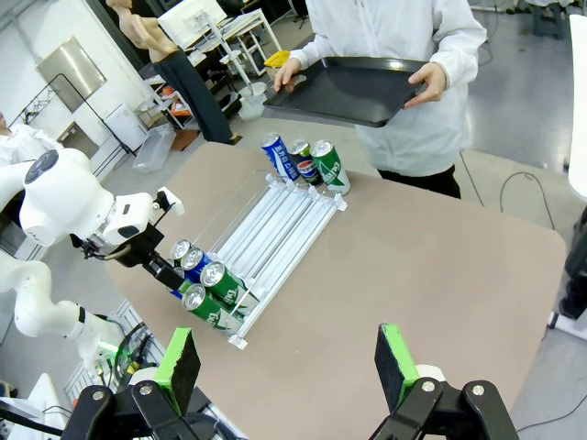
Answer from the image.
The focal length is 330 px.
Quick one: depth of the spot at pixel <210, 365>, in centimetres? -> roughly 63 centimetres
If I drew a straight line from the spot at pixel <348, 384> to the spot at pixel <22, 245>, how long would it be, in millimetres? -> roughly 4492 millimetres
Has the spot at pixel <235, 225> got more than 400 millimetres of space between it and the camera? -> yes
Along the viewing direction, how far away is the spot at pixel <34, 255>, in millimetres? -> roughly 3402 millimetres
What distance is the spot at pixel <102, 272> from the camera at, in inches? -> roughly 105 inches
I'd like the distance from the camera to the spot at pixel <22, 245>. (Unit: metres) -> roughly 3.25 metres
